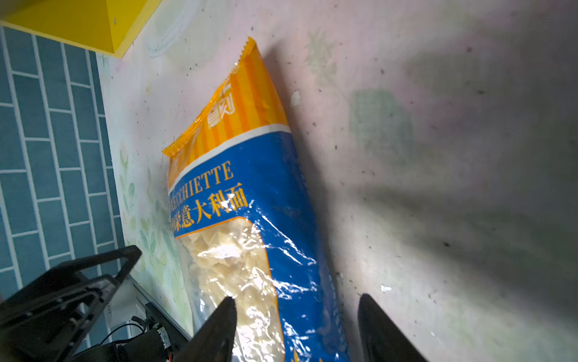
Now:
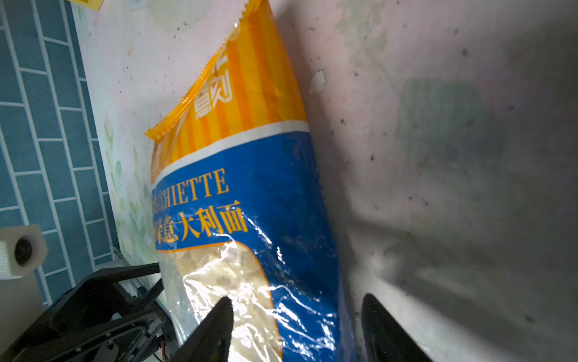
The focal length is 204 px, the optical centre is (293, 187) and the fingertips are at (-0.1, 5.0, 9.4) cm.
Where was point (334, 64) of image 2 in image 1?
[305, 85]
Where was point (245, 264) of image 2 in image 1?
[248, 229]
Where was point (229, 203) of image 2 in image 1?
[234, 186]
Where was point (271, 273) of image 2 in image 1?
[267, 237]
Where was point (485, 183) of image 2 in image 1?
[406, 153]
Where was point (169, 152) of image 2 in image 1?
[187, 157]
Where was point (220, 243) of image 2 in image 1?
[227, 220]
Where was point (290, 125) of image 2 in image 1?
[275, 127]
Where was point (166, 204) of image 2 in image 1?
[185, 197]
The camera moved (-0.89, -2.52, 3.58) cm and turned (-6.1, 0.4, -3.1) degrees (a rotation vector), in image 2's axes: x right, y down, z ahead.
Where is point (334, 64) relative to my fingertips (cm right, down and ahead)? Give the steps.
In image 1: (305, 85)
Lens distortion: small
With the camera's turn undone = (305, 85) rotated by (6.1, -0.4, 3.1) degrees = (311, 57)
Shift in x = 311 - 334 = -23 px
Pixels from centre = 311 - 293 = 18 px
Depth = (focal length · move right - pixels from centre · move ahead) / shift = (204 · (-0.89) - 18 · 3.58) / (-23) = (-181.56 - 64.44) / (-23) = -246 / (-23) = 10.7 cm
Right of the camera ≈ 2.2 cm
Down from the camera ≈ -6.1 cm
From the fingertips = (right, down, depth) - fingertips = (2.2, -6.1, 10.7) - (-0.1, 5.0, 9.4) = (2.3, -11.1, 1.3) cm
Between the fingers? no
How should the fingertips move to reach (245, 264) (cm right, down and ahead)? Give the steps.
In image 1: (248, 229)
Lens distortion: small
With the camera's turn undone = (248, 229) rotated by (6.1, -0.4, 3.1) degrees = (246, 204)
Shift in y = 204 - 264 = -60 px
Pixels from centre = 204 - 187 = 17 px
Depth = (focal length · move down - pixels from centre · move ahead) / shift = (204 · (-2.52) - 17 · 3.58) / (-60) = (-514.08 - 60.86) / (-60) = -574.94 / (-60) = 9.6 cm
Right of the camera ≈ -2.2 cm
Down from the camera ≈ 3.4 cm
From the fingertips = (right, down, depth) - fingertips = (-2.2, 3.4, 9.6) - (-0.1, 5.0, 9.4) = (-2.1, -1.6, 0.2) cm
Between the fingers? maybe
